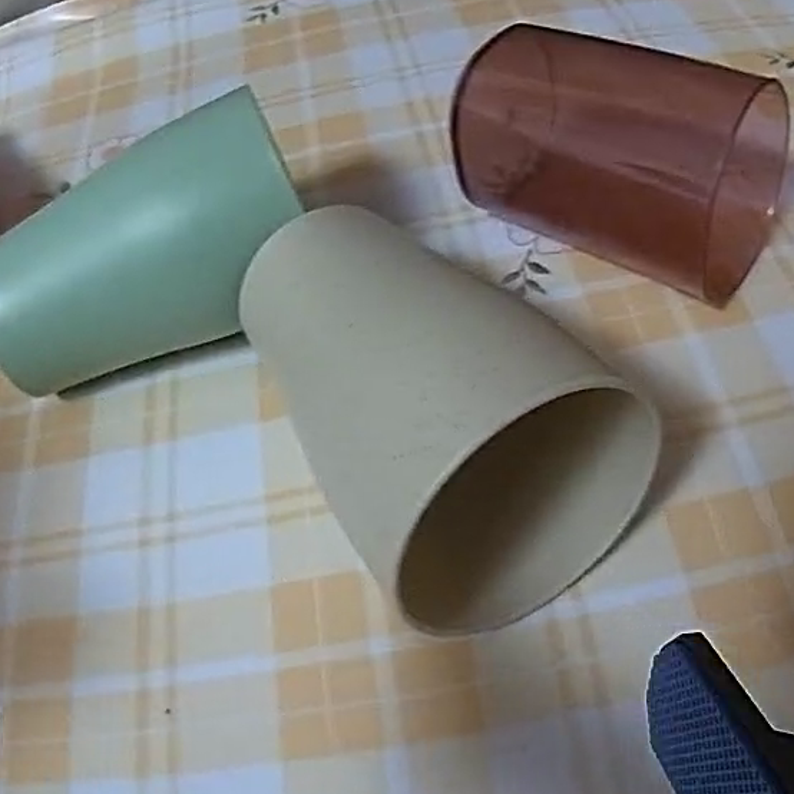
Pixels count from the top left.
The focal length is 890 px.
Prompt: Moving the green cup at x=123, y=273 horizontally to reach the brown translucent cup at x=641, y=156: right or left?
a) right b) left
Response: a

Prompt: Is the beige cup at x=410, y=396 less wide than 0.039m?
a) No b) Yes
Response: a

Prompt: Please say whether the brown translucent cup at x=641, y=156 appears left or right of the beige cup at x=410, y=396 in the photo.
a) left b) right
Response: b

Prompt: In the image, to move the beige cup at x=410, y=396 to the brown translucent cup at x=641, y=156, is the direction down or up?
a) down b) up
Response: b

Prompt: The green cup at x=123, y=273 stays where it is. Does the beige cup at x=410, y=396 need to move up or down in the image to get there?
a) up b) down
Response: a

